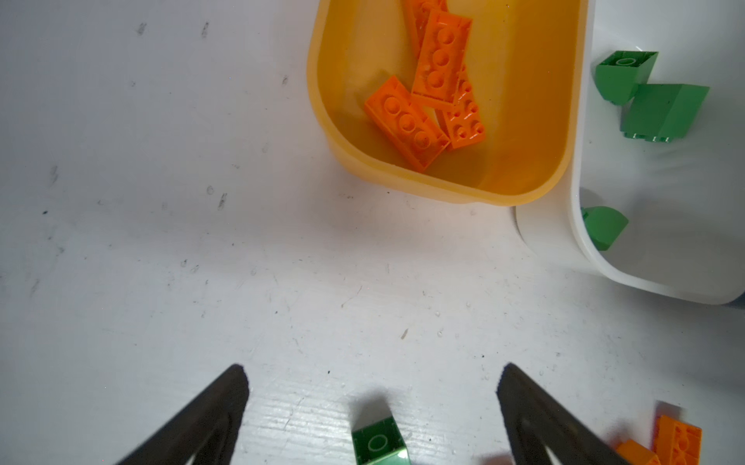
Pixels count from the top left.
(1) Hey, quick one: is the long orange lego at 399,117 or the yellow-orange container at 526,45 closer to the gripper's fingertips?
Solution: long orange lego
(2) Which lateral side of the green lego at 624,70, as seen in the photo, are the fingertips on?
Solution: left
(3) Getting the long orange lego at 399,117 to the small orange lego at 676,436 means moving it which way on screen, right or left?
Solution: right
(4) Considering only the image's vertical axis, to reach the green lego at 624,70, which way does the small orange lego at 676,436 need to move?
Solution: up
